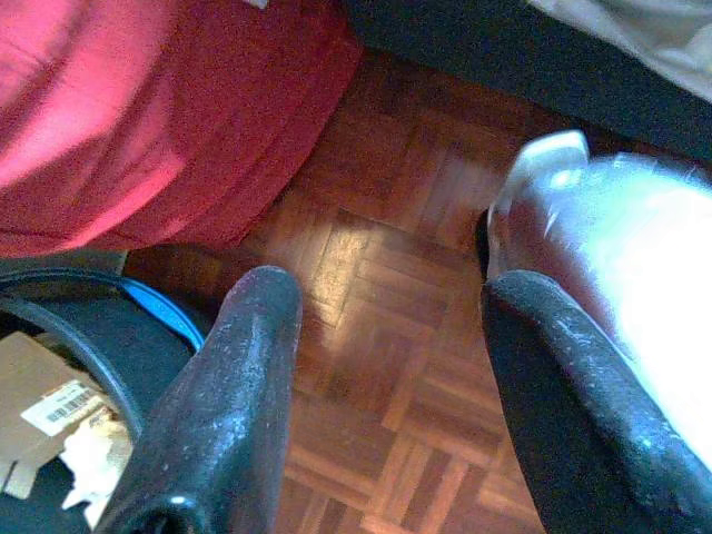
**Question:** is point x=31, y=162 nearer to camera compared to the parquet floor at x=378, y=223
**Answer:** Yes.

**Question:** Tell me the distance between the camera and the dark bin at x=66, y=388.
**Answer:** ~49.2 cm.

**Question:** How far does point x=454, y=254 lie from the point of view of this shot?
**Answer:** ~57.3 cm.

